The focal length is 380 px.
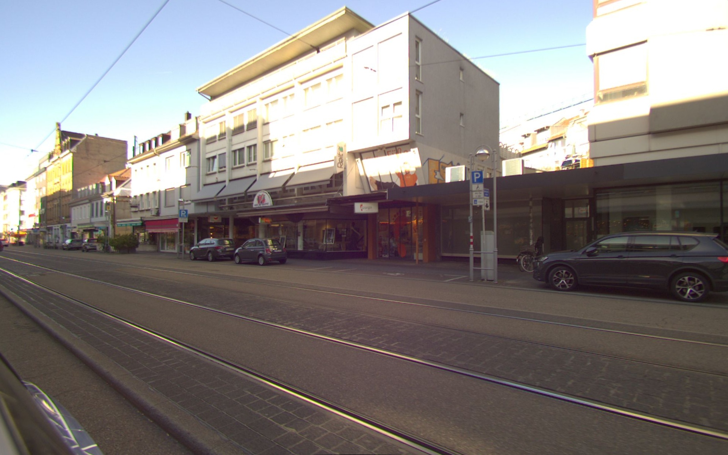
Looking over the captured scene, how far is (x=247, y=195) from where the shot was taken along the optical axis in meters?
27.3

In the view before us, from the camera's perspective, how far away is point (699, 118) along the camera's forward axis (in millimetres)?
11871

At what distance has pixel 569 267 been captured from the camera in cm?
1071

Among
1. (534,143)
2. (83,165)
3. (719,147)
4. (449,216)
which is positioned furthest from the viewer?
(83,165)

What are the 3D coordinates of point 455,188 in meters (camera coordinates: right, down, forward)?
(4.01, -1.50, 15.58)

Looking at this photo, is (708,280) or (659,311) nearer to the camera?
(659,311)

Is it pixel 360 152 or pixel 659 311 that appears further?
pixel 360 152

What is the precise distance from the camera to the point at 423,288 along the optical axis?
37.0 ft

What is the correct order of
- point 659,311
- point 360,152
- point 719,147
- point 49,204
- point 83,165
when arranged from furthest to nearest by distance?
point 49,204 → point 83,165 → point 360,152 → point 719,147 → point 659,311

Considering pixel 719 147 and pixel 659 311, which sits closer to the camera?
pixel 659 311

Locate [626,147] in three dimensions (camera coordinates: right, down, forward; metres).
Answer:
(9.49, -2.71, 13.37)

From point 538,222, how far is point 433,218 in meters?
5.48

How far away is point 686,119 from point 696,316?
802 cm

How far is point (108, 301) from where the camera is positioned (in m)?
8.48

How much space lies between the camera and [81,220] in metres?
61.2

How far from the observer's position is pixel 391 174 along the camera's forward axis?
71.0 feet

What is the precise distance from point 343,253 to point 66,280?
16.0 meters

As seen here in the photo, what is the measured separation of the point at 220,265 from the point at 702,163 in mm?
22445

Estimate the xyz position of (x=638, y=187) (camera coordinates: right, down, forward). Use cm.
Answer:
(979, -132, 1323)

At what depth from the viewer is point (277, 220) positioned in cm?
2635

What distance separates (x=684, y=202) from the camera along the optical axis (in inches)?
586

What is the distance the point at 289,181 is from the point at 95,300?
1860 cm

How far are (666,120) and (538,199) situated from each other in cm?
581
